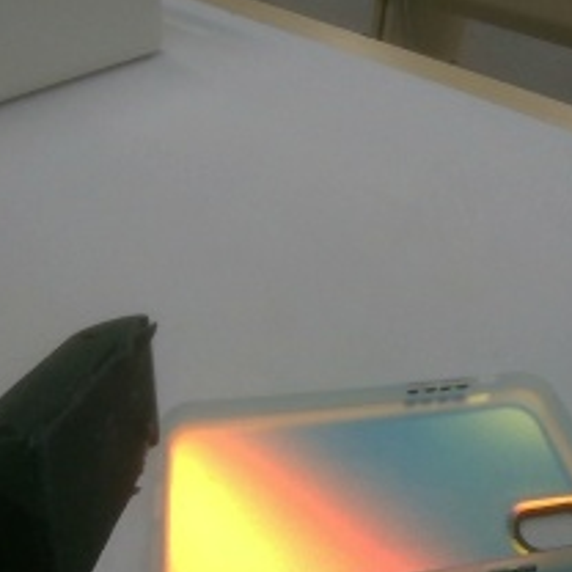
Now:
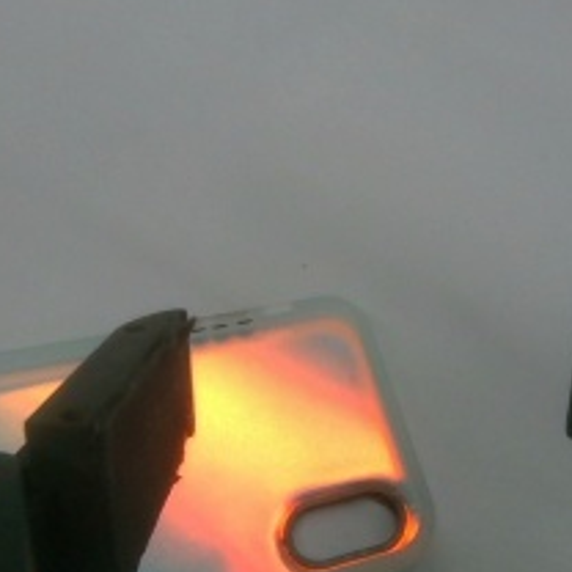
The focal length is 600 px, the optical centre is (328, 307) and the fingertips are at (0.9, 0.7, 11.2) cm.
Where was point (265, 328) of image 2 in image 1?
[474, 393]
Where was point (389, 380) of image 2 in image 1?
out of view
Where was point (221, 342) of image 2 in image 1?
[443, 401]
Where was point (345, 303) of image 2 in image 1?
[535, 377]
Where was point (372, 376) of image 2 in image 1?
[560, 428]
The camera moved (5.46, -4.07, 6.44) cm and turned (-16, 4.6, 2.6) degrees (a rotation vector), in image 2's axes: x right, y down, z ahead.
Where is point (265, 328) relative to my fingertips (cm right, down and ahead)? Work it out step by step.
Match in image 1: (474, 393)
Lens distortion: small
With the camera's turn undone = (474, 393) rotated by (16, -4.6, -2.6) degrees = (424, 219)
Parallax in x = 424 - 265 = 159 px
Pixels from centre = 424 - 328 = 96 px
Depth = (focal length * move right - pixels from centre * move ahead) / parallax = (600 * 5.46 - 96 * 6.44) / 159 = (3276 - 618.24) / 159 = 2657.76 / 159 = 16.7 cm
Right of the camera = (x - centre x) * depth / focal length = (265 - 328) * 16.7 / 600 = -1.8 cm
Down from the camera = (y - centre y) * depth / focal length = (328 - 307) * 16.7 / 600 = 0.6 cm
Offset = (right, down, depth) - fingertips = (-1.8, 0.6, 16.7) - (0.9, 0.7, 11.2) = (-2.7, -0.1, 5.5) cm
Between the fingers? no
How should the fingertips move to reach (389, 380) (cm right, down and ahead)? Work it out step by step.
Match in image 1: out of view, so can't triangulate
Depth ~ 16.4 cm
Right of the camera = (x - centre x) * depth / focal length = (389 - 328) * 16.4 / 600 = 1.7 cm
Down from the camera = (y - centre y) * depth / focal length = (380 - 307) * 16.4 / 600 = 2.0 cm
Offset = (right, down, depth) - fingertips = (1.7, 2.0, 16.4) - (0.9, 0.7, 11.2) = (0.8, 1.3, 5.2) cm
Between the fingers? no
